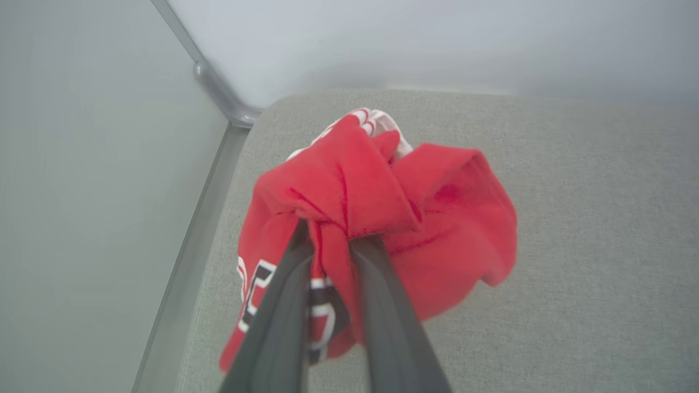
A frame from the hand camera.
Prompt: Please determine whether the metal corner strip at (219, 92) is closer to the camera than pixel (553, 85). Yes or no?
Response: no

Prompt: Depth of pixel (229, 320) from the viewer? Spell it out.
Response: two hundred sixty-one millimetres

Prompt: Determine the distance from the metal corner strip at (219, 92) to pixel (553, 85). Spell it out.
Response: six hundred ninety-seven millimetres

